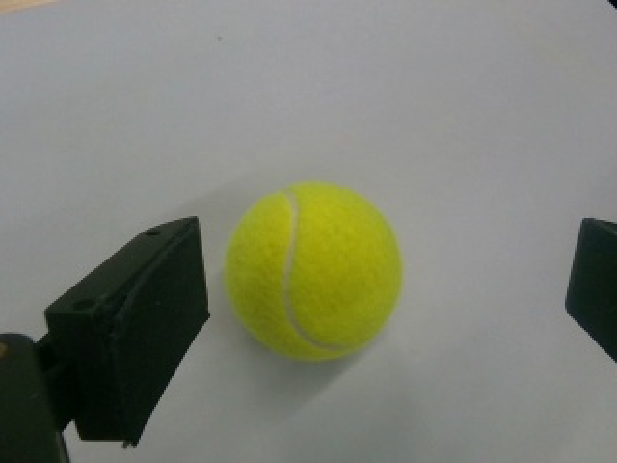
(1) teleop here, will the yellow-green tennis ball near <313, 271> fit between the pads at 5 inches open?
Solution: yes
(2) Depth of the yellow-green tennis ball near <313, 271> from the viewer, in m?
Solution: 0.131 meters
